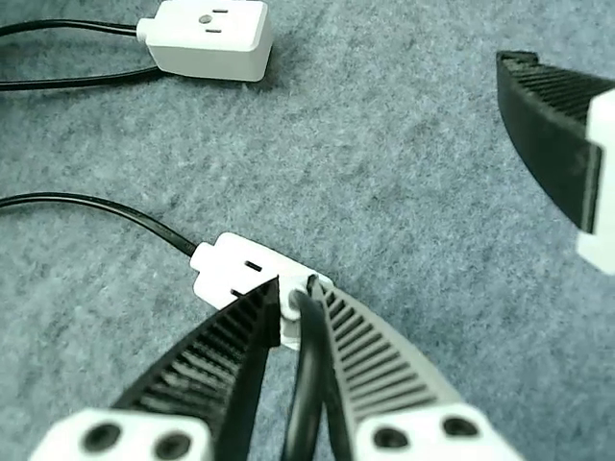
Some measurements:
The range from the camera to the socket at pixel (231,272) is 15.7 centimetres.
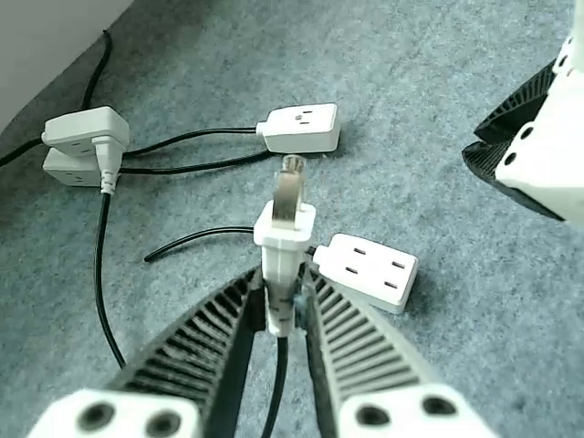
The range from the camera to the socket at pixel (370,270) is 22.0 centimetres.
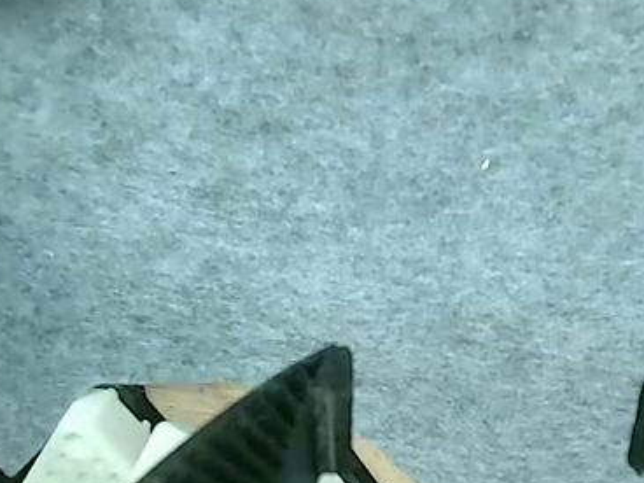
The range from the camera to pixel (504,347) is 19.8 centimetres.
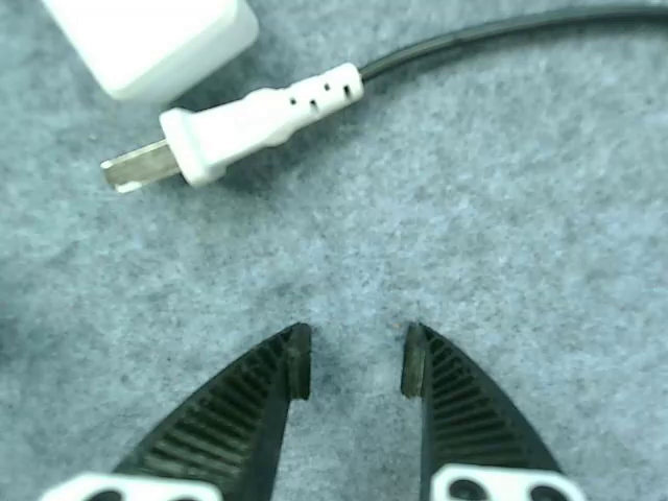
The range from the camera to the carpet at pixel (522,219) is 11.2 centimetres.
